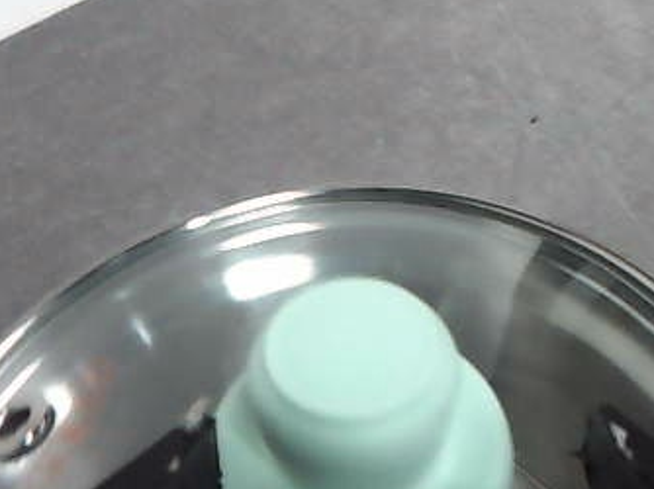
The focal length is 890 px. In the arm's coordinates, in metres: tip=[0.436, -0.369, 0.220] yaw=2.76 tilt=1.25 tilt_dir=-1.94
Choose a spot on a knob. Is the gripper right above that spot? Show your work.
Knob: at (357, 431)
Where the gripper would land: (412, 472)
Offset right in the image ~ -0.007 m
Offset up in the image ~ 0.002 m
Image right, in the arm's axes = (cos(yaw), sin(yaw)) = (cos(2.76), sin(2.76)) = (-0.928, 0.372)
Image up, in the arm's axes = (-sin(yaw), cos(yaw)) = (-0.372, -0.928)
Move = offset right * image right + offset up * image up = -0.007 * (-0.928, 0.372) + 0.002 * (-0.372, -0.928) = (0.006, -0.004) m
New position = tip + move = (0.436, -0.369) + (0.006, -0.004) = (0.442, -0.373) m
Length of the move = sqrt(0.006**2 + (-0.004)**2) = 0.007 m
Lined up (within 0.02 m)? 0.007 < 0.02, so yes
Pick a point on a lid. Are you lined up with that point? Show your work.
Lid: at (153, 343)
Where the gripper would land: (412, 472)
Offset right in the image ~ -0.058 m
Offset up in the image ~ 0.062 m
Image right, in the arm's axes = (cos(yaw), sin(yaw)) = (cos(2.76), sin(2.76)) = (-0.928, 0.372)
Image up, in the arm's axes = (-sin(yaw), cos(yaw)) = (-0.372, -0.928)
Move = offset right * image right + offset up * image up = -0.058 * (-0.928, 0.372) + 0.062 * (-0.372, -0.928) = (0.031, -0.079) m
New position = tip + move = (0.436, -0.369) + (0.031, -0.079) = (0.467, -0.448) m
Length of the move = sqrt(0.031**2 + (-0.079)**2) = 0.085 m
Lined up (within 0.02 m)? 0.085 >= 0.02, so no
